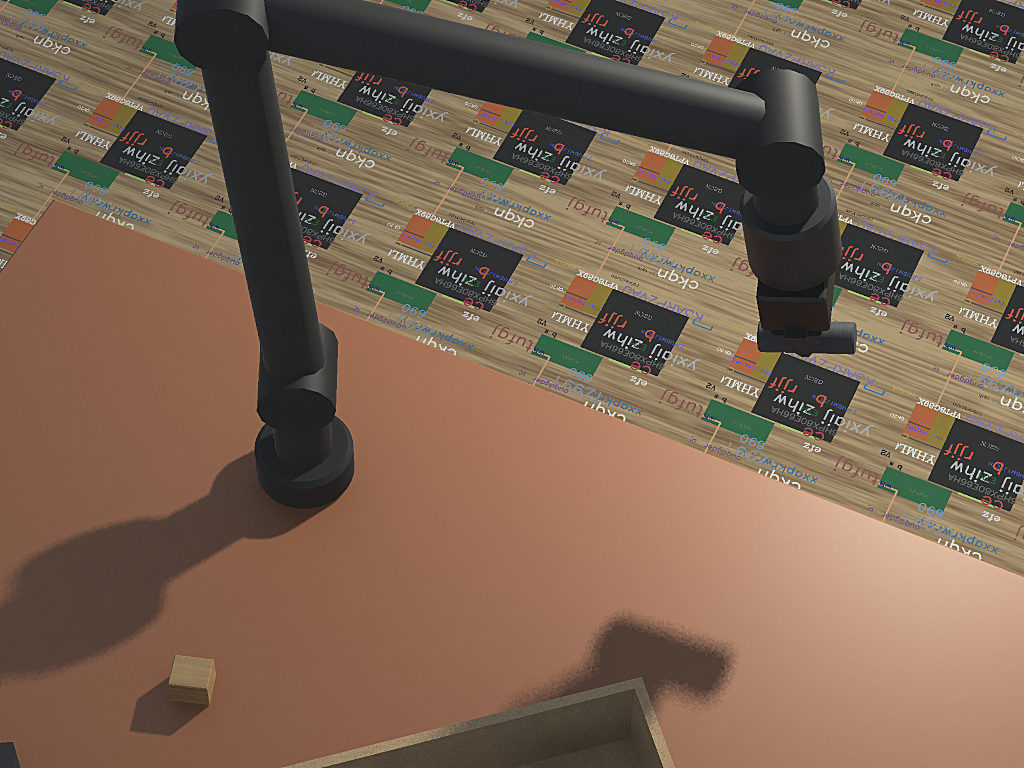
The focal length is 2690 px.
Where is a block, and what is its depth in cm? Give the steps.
Location: (192, 679)
Edges: (169, 677), (214, 682)
Size in the image = √((214 − 169)² + (682 − 677)²) = 45 px
True size ≈ 3.2 cm
Distance = focal length × true size ÷ size in the image = 2690 × 3.2 ÷ 45 = 191.3 cm
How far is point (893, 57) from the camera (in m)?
3.304
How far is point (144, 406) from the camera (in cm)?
209.3
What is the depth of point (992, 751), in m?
1.928
